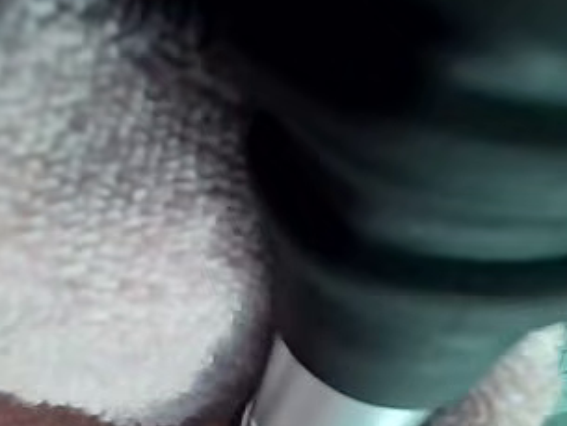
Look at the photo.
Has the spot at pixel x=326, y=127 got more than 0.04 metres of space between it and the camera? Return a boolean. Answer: True
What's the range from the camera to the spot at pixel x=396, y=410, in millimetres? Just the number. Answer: 76
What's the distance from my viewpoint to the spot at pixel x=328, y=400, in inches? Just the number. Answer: 2.9
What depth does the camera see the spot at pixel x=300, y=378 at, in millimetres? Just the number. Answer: 76
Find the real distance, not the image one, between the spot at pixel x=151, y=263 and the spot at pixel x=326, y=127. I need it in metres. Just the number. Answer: 0.032
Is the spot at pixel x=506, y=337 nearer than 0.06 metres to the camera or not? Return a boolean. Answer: False
